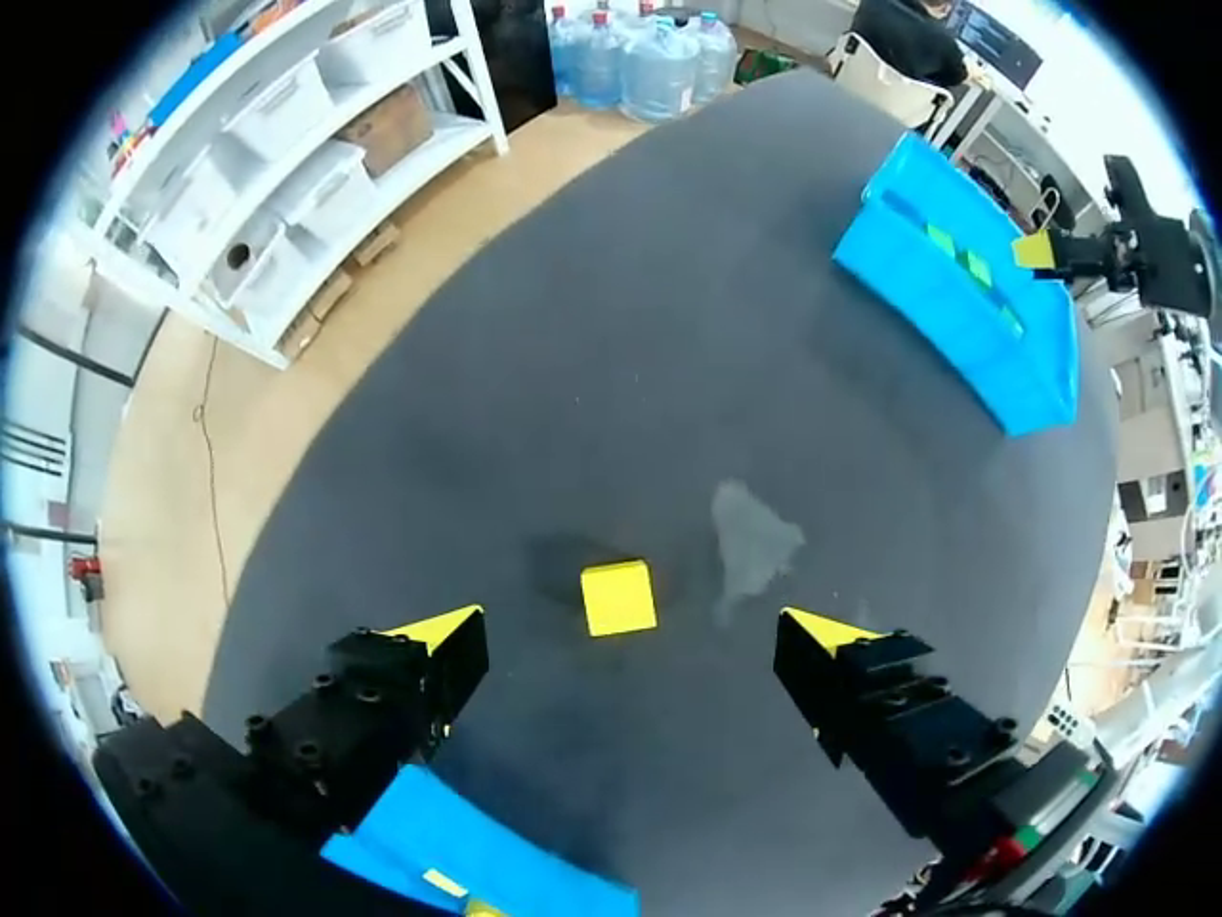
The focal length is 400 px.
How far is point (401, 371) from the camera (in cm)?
22.2
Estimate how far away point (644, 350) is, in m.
0.227
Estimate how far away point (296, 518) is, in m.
0.205
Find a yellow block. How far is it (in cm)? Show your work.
Position in the image: (617, 591)
Endpoints: (584, 604), (650, 593)
Apparent span = sqrt((650 - 584)^2 + (604 - 593)^2) = 67 px
True span: about 3.0 cm
Depth = focal length * true span / apparent span = 400 * 3.0 / 67 = 17.9 cm
